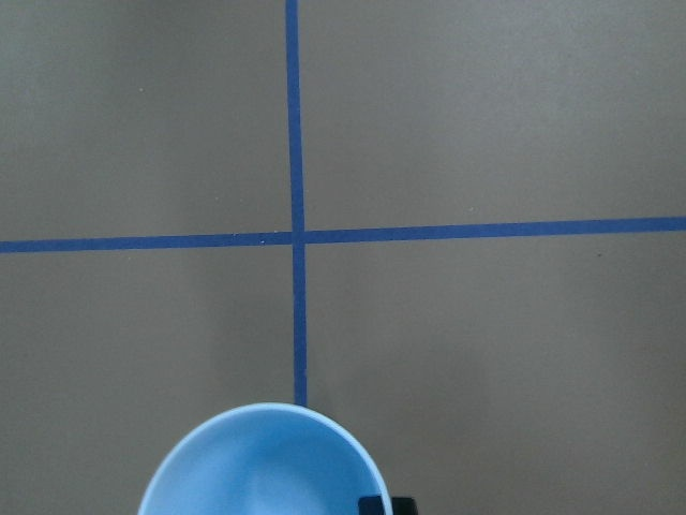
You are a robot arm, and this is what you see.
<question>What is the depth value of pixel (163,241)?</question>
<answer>around 0.395 meters</answer>
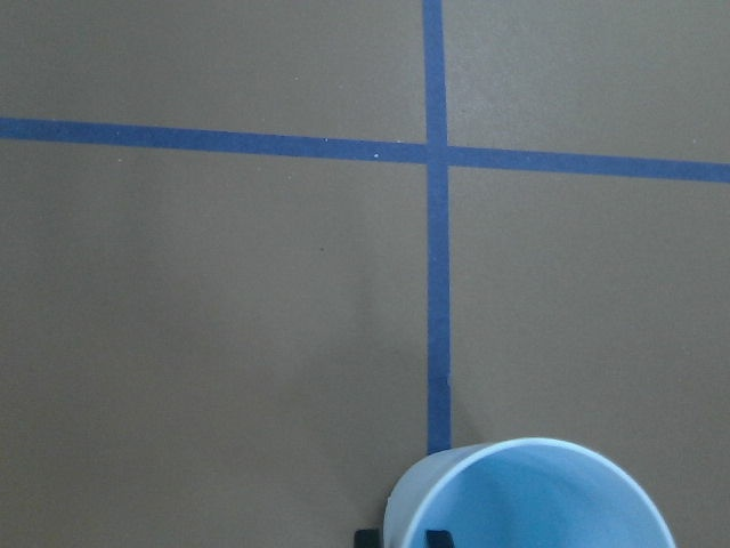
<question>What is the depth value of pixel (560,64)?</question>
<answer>around 0.263 meters</answer>
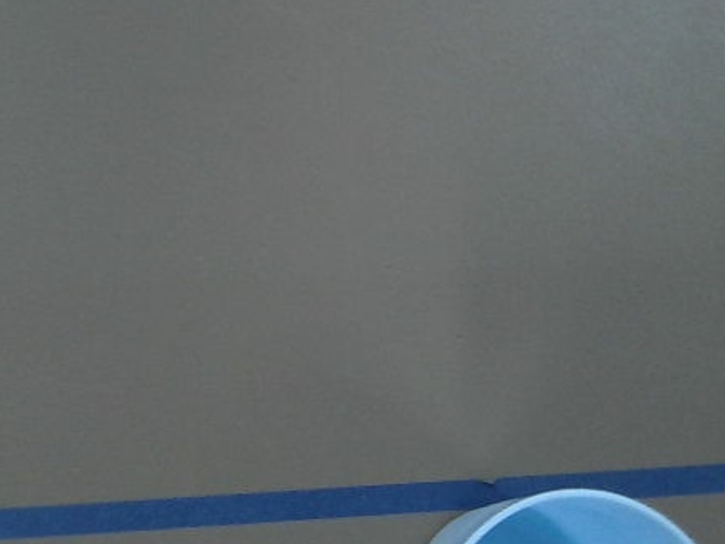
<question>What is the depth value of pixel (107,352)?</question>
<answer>around 0.267 meters</answer>
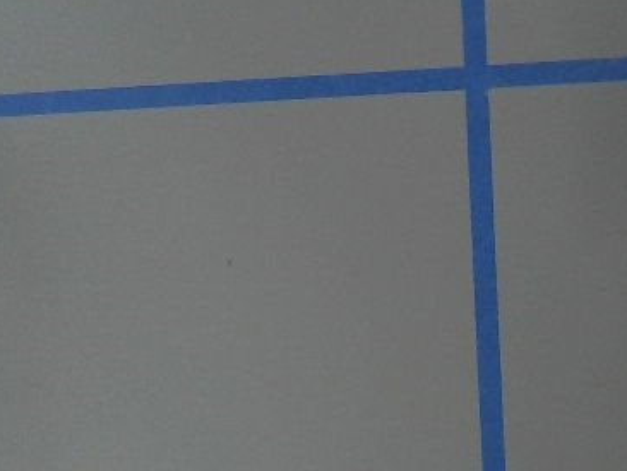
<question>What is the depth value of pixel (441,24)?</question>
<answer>around 0.349 meters</answer>
